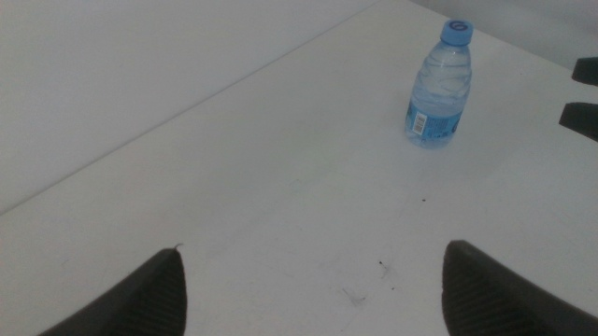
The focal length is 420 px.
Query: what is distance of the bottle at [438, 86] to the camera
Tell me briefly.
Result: The distance between the lens and the bottle at [438, 86] is 0.49 m.
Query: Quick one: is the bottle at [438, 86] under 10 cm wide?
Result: yes
